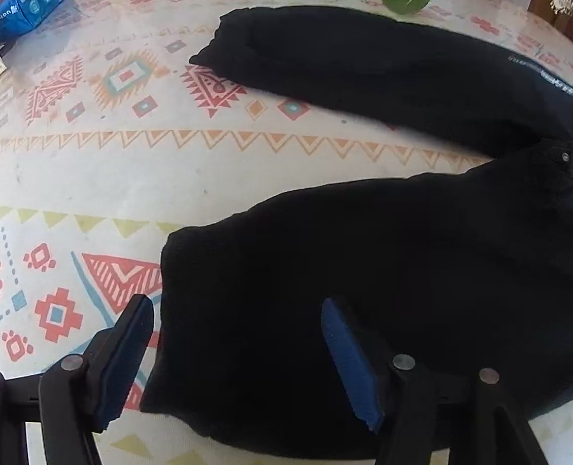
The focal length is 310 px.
Input: Compare the depth of the spot at pixel column 142, row 255 and the spot at pixel column 482, row 147; which is closer to the camera?
Output: spot at pixel column 142, row 255
Input: distance the spot at pixel column 479, row 283 and the spot at pixel column 259, row 350
(Unit: inches) Roughly is fine. Just the number.
Output: 5
Input: I need to know if the patterned tablecloth seen at column 87, row 159 is closer than 10 in to the camera. True or false? It may not be in the frame, in which case answer "skip".
Output: true
